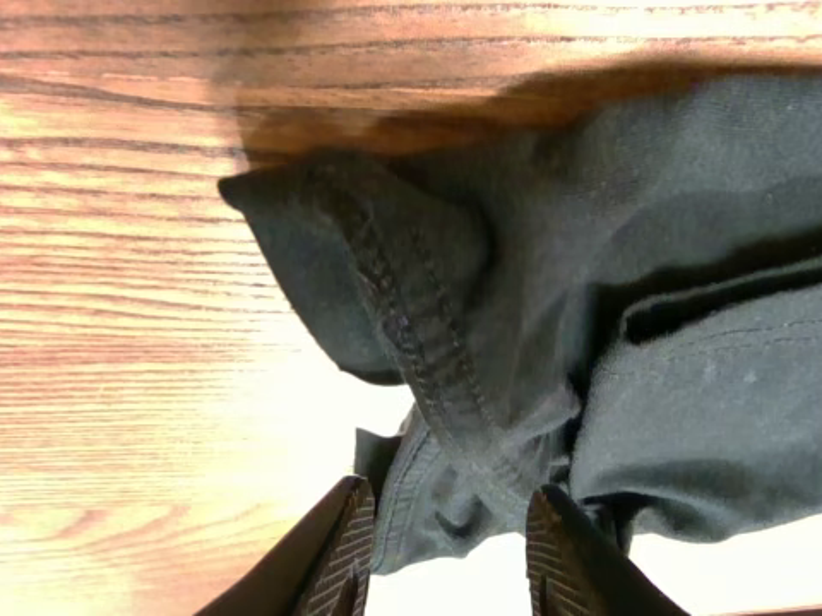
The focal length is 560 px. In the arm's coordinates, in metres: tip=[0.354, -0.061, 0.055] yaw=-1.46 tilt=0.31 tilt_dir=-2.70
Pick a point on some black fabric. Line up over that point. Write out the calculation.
Black fabric: pixel (670, 290)
Where the gripper would land: (434, 367)
Error right in the picture ≈ 0.062 m
Error up in the picture ≈ -0.002 m
Picture right, in the arm's axes = (cos(yaw), sin(yaw)) = (cos(-1.46), sin(-1.46)) = (0.111, -0.994)
Picture up, in the arm's axes = (-sin(yaw), cos(yaw)) = (0.994, 0.111)
Move = error right × picture right + error up × picture up = 0.062 × (0.111, -0.994) + (-0.002) × (0.994, 0.111) = (0.005, -0.062) m
Target = tip + move = (0.354, -0.061) + (0.005, -0.062) = (0.359, -0.123) m
Distance to move = √(0.005² + (-0.062)²) = 0.062 m
Lined up to begin with (within 0.02 m)? 0.062 ≥ 0.02, so no
